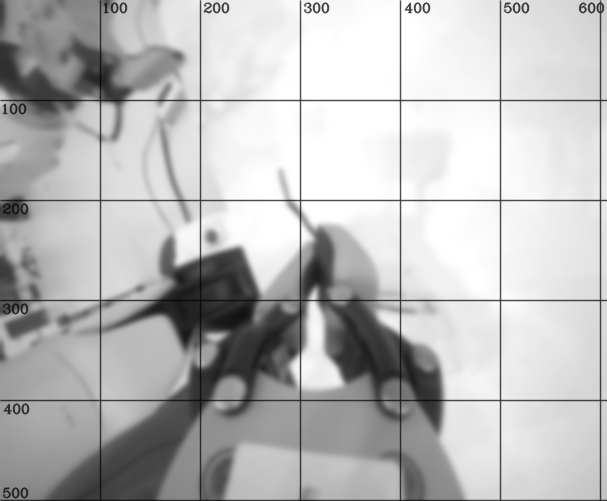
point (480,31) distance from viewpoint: 14.9 centimeters
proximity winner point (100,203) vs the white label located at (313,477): the white label located at (313,477)
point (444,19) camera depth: 15.5 centimeters
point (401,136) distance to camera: 18.9 centimeters
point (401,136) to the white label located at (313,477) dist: 21.1 centimeters
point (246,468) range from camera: 4.9 centimeters
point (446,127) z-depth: 17.4 centimeters
